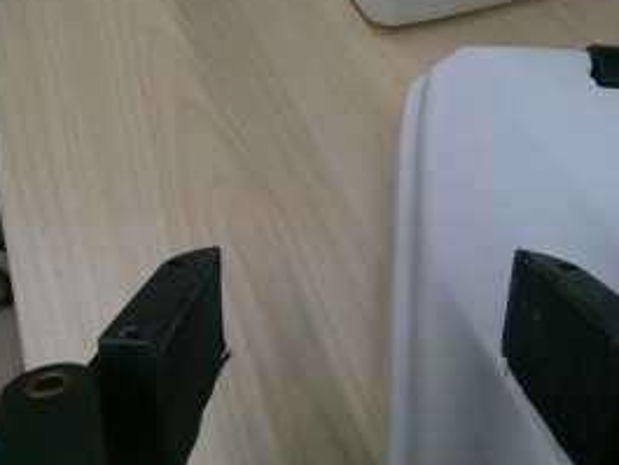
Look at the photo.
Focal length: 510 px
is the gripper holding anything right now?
Doesn't look like it, the jaws are wide open on either side of the white object's left edge.
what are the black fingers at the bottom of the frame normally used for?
They're for gripping and picking things up.
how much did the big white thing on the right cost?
Can't tell from the photo.
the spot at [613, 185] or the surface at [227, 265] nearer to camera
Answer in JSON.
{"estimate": "spot at [613, 185]"}
